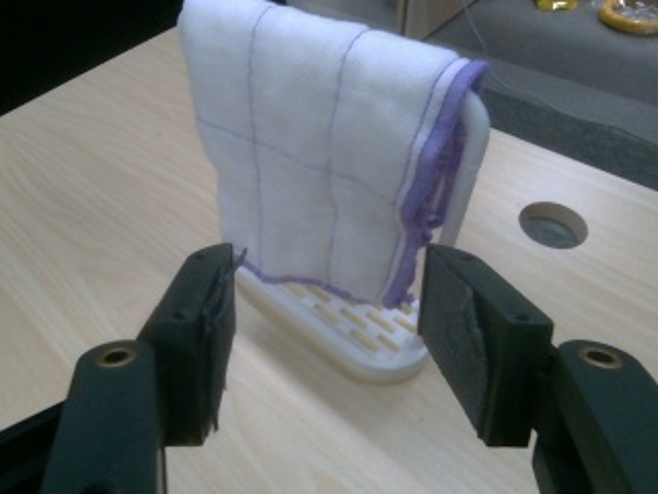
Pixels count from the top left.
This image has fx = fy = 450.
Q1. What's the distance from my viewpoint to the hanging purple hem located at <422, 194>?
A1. 17.1 cm.

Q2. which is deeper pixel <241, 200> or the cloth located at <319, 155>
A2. Pixel <241, 200>.

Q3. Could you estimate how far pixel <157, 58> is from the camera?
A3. 55.5 cm.

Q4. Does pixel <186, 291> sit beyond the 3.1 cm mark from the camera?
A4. Yes.

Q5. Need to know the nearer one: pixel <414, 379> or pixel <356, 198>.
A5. Pixel <356, 198>.

